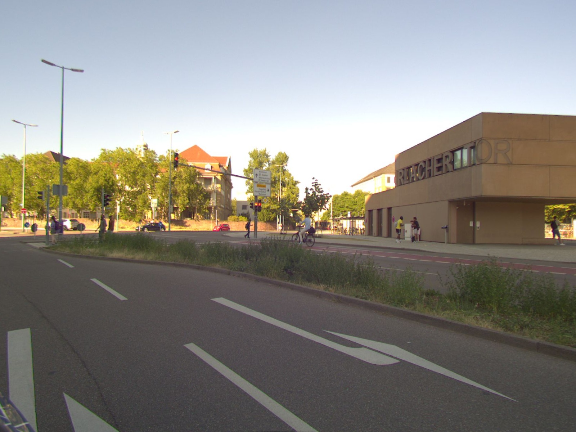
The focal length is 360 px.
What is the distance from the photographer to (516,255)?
18315mm

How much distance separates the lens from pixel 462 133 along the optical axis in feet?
74.3

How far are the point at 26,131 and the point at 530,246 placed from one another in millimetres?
50621

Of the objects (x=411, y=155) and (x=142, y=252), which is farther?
(x=411, y=155)

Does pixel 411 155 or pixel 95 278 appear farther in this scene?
pixel 411 155

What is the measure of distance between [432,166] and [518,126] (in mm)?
6296

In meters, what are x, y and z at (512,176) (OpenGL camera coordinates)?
(12.73, 2.15, -20.77)

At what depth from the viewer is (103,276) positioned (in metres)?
9.70

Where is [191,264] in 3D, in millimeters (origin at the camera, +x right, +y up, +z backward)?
(-3086, -1499, -11353)

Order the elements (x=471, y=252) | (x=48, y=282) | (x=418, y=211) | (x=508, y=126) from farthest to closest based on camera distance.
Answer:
(x=418, y=211)
(x=508, y=126)
(x=471, y=252)
(x=48, y=282)

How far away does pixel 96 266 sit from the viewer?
479 inches

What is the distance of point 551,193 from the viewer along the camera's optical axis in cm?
2099

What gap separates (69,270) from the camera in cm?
1105

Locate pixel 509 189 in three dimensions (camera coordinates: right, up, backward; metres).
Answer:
(12.56, 1.47, -20.77)

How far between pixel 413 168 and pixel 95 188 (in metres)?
58.2

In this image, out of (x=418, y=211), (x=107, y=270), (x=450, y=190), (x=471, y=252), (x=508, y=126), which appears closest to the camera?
(x=107, y=270)

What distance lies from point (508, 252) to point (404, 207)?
12.1 m

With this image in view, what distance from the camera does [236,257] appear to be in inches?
439

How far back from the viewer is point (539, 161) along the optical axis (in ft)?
68.9

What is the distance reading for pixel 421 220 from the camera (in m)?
28.2

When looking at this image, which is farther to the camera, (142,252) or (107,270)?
(142,252)

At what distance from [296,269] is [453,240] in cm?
1845

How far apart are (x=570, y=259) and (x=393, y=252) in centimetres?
761
